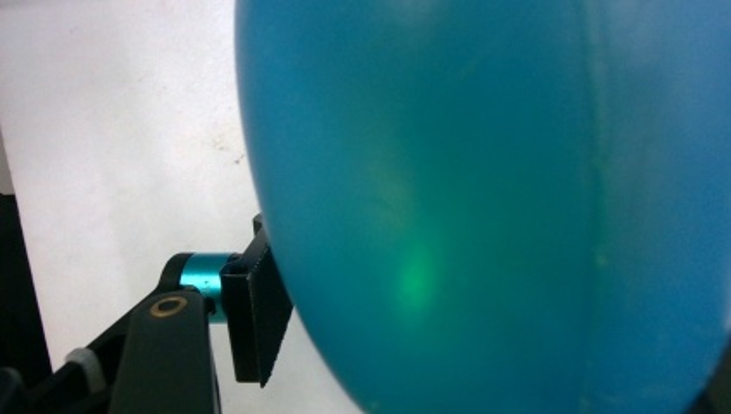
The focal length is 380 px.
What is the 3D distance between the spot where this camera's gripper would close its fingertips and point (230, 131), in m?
0.159

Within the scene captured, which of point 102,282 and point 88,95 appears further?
point 88,95

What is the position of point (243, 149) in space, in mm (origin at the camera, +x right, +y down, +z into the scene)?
(-73, -34, 225)

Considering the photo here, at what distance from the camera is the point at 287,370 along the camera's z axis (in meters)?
0.173

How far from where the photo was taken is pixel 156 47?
267 mm

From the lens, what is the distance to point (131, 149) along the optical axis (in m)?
0.229

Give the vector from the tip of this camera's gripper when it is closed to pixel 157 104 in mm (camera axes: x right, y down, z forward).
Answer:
(-144, -73, 131)

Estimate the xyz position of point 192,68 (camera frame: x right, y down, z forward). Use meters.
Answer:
(-0.119, -0.095, 0.256)

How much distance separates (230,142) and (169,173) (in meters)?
0.039

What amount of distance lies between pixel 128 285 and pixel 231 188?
7.2 cm

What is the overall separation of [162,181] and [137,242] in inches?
1.48

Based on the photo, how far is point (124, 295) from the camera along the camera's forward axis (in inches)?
7.49

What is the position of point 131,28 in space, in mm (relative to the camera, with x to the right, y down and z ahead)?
(-173, -132, 276)

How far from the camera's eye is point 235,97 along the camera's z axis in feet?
0.798

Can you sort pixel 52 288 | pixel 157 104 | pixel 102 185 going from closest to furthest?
pixel 52 288
pixel 102 185
pixel 157 104

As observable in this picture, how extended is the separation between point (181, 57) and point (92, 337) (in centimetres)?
18.6

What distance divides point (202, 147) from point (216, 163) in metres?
0.016

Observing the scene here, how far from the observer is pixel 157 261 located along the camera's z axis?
0.646 feet

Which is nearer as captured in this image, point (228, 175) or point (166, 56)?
point (228, 175)

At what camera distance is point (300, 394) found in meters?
0.168

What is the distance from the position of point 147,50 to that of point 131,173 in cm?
10.3

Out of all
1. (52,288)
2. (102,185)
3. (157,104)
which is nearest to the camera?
(52,288)

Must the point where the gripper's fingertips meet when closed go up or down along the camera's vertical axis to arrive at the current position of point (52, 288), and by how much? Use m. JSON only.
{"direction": "down", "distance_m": 0.036}

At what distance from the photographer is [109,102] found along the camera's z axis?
0.246 m

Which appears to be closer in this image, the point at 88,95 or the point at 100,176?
the point at 100,176

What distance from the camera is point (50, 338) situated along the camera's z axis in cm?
18.3
